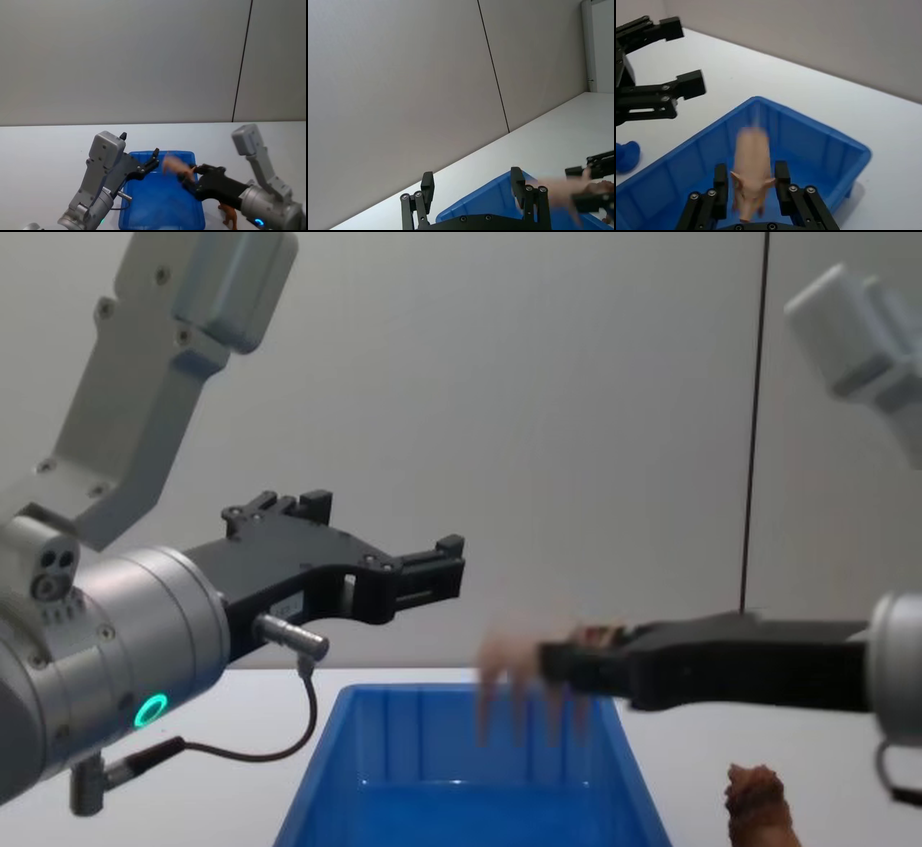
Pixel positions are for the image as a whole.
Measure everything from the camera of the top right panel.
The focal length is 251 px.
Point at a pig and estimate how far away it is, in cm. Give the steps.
Location: (751, 167)
Edges: (732, 176), (771, 173)
Apparent size = √((771 - 732)² + (176 - 173)²) = 39 px
Real size ≈ 2.6 cm
Depth = focal length · real size / apparent size = 251 · 2.6 / 39 = 16.7 cm
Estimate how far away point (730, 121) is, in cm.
33.9
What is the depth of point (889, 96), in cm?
45.8
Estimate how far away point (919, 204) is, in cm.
29.4
